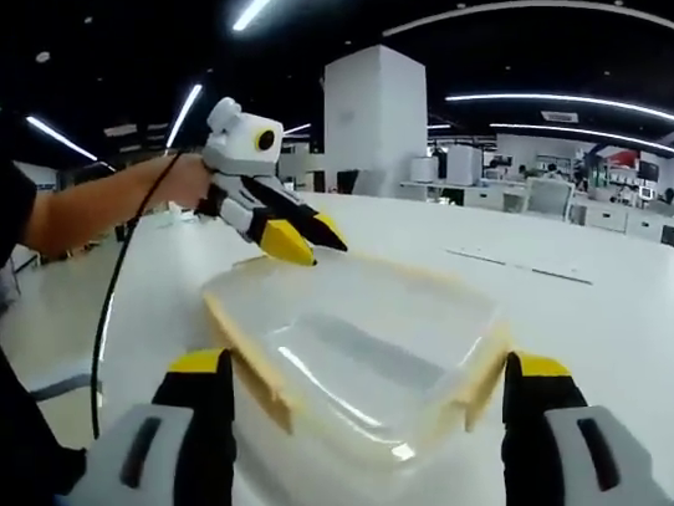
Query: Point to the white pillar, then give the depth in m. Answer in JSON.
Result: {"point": [372, 126], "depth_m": 2.8}
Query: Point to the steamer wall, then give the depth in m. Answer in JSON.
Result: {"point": null, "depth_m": null}
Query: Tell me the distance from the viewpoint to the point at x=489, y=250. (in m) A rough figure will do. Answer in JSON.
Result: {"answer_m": 0.5}
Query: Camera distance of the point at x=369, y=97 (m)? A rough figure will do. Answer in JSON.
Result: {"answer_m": 2.8}
